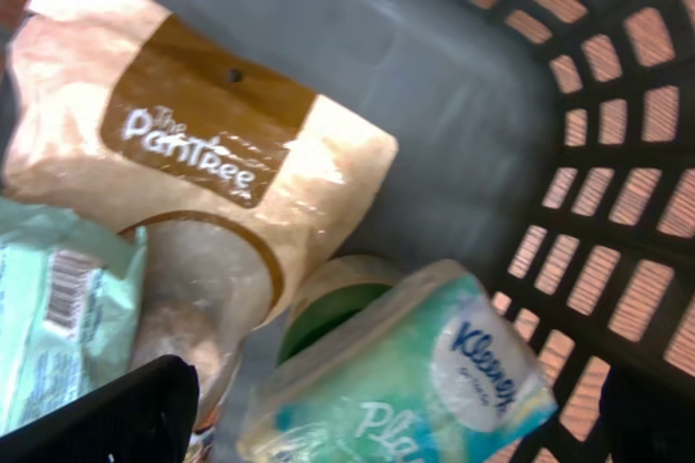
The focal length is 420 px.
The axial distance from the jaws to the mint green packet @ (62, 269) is 5 cm.
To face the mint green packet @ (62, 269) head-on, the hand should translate 11 cm to the left and 0 cm up.
